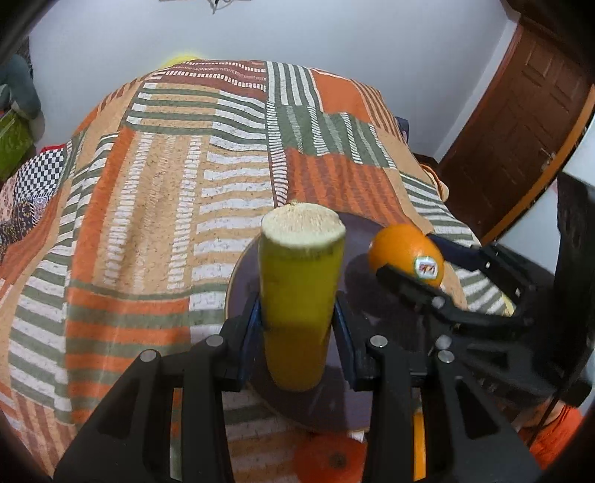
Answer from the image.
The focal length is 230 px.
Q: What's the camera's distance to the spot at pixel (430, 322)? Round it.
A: 10cm
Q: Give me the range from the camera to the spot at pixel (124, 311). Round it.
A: 14cm
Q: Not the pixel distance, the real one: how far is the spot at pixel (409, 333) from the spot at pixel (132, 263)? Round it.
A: 25cm
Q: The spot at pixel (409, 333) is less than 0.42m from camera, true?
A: Yes
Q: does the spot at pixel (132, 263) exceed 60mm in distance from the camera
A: Yes
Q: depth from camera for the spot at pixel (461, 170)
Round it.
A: 159cm
